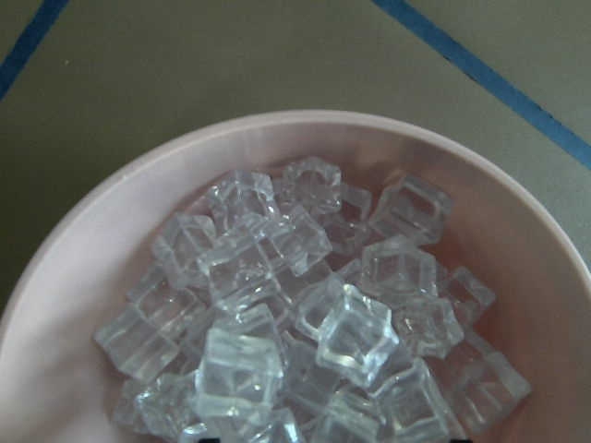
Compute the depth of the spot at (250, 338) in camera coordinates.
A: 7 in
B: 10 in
A: 7 in
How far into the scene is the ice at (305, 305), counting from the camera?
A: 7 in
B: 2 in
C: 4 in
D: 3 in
A: 7 in
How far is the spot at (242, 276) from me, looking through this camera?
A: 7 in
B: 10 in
A: 7 in
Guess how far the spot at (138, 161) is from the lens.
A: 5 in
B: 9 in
A: 5 in
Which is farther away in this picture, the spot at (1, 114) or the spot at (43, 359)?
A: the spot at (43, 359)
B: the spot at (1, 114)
B: the spot at (1, 114)
